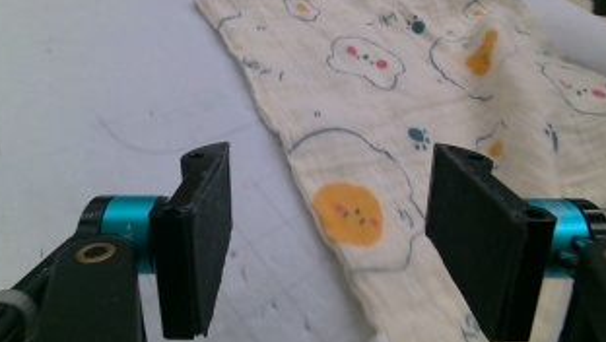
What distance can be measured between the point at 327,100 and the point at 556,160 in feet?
0.422

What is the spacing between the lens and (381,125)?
0.237 metres

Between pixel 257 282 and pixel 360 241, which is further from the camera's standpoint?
pixel 360 241

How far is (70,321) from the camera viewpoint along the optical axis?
0.053 metres

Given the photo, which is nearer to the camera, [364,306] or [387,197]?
[364,306]

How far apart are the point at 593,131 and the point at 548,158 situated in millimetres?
51

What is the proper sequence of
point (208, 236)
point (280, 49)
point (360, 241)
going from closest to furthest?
1. point (208, 236)
2. point (360, 241)
3. point (280, 49)

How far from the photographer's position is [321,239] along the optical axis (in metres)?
0.178

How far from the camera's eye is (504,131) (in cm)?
24.4

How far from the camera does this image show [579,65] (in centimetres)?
34.6

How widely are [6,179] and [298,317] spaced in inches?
4.98

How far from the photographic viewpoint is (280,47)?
10.42 inches

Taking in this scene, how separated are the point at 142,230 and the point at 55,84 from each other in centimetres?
16.6

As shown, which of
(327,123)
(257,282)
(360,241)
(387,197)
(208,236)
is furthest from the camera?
(327,123)

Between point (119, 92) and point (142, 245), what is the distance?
0.516 ft

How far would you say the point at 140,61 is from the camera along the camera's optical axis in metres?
0.226

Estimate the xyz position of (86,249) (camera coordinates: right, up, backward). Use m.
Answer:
(-0.035, -0.013, -0.067)

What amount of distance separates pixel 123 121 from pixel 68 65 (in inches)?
2.04

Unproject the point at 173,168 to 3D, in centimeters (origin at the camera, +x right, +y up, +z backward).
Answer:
(-5.7, 0.1, -18.5)

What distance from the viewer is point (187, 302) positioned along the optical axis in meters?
0.073

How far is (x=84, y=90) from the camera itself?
0.665ft

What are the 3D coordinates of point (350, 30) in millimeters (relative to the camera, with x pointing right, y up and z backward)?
(34, 101, -299)
